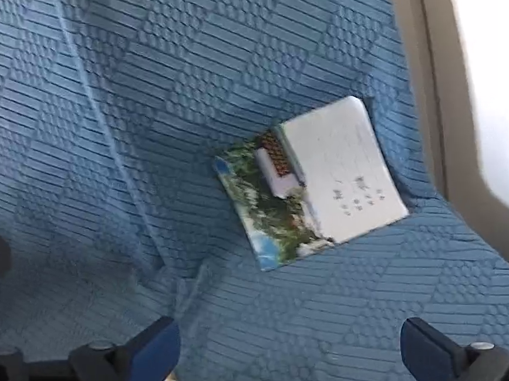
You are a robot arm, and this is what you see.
(1) To hold on to the part of the blue quilted cover located at 66,71 with a single half-width crop, which side should I cut away, left or right?
Solution: right
(2) If this image were displayed mirrored, would the part of the blue quilted cover located at 66,71 show up on the left or right half?
Solution: right
